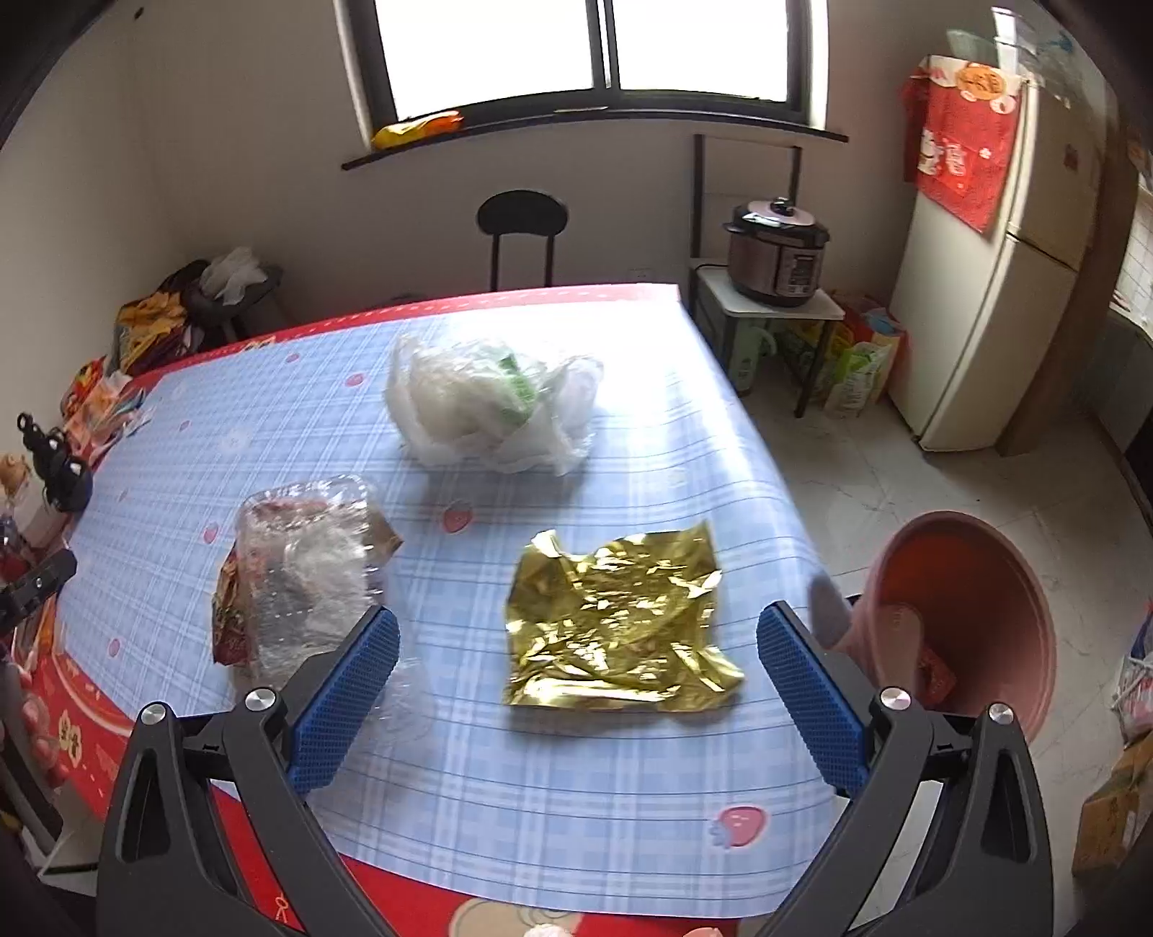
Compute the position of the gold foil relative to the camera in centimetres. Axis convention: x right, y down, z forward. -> (2.0, 9.2, 26.3)
